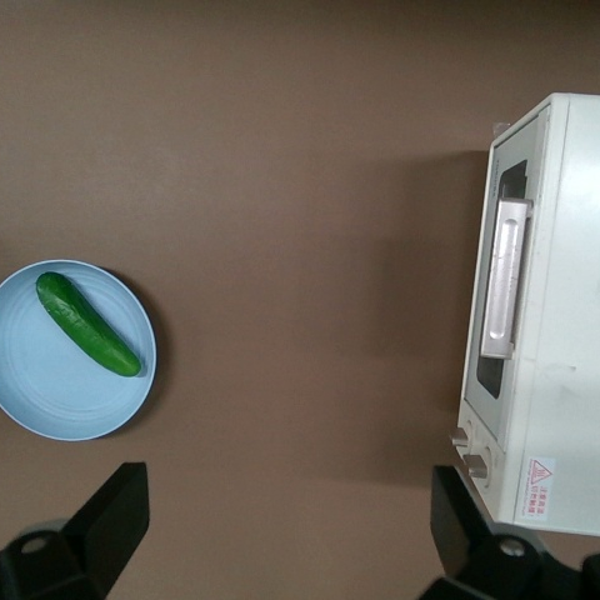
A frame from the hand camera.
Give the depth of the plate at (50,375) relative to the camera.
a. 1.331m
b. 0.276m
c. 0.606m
c

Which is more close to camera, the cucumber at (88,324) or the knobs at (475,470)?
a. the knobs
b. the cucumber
a

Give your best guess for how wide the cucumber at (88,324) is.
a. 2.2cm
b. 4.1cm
b

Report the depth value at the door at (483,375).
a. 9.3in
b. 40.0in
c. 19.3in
c

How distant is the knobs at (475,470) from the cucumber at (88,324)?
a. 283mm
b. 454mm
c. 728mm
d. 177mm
b

